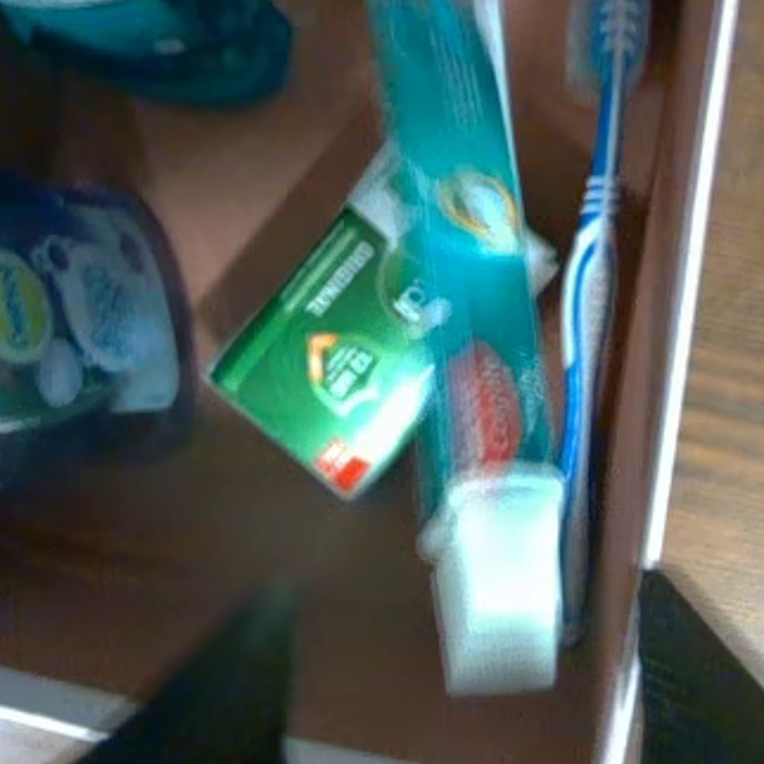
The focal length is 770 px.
the blue toothbrush at pixel (610, 3) approach-axis distance ahead of gripper - 15 cm
gripper line to the blue toothbrush at pixel (610, 3), vertical (wrist cam) - 7 cm up
the blue toothbrush at pixel (610, 3) sideways correction - 5 cm to the right
